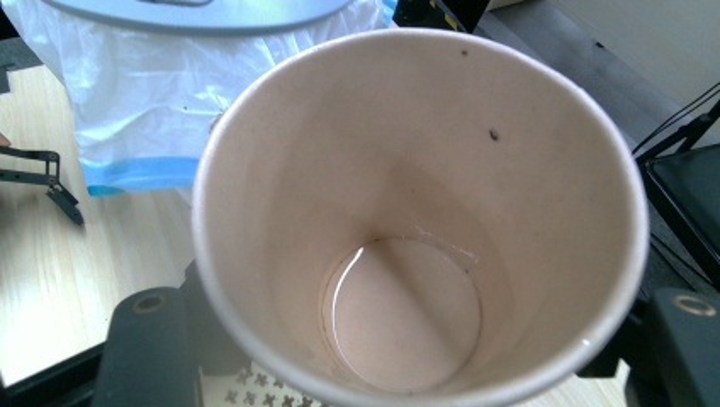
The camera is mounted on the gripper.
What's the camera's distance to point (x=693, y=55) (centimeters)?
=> ~113.3 centimeters
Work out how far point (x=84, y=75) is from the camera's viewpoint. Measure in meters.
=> ~0.186 meters
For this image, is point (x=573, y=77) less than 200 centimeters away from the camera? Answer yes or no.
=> yes
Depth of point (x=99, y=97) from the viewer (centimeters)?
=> ~19.3 centimeters
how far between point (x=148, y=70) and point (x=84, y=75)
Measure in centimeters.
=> ~3.4 centimeters
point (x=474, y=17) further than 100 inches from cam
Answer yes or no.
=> no
